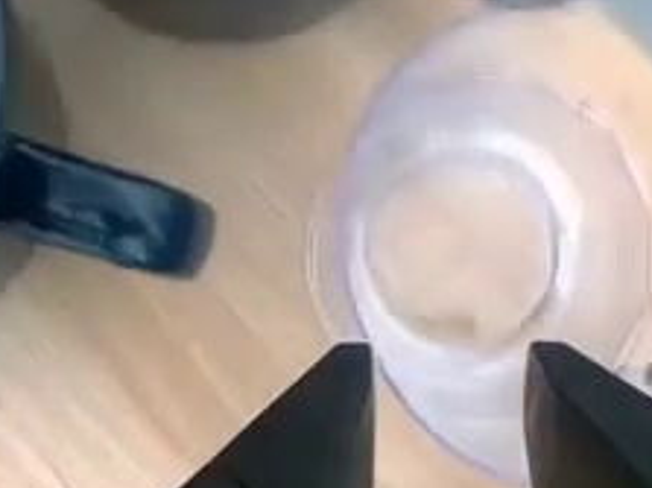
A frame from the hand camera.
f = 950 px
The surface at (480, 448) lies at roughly twenty-two centimetres from the camera.
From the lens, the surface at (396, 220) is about twenty-two centimetres away.
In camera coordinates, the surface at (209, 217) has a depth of sixteen centimetres.
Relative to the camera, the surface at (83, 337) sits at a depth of twenty-one centimetres.
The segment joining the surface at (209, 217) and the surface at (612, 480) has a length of ten centimetres.
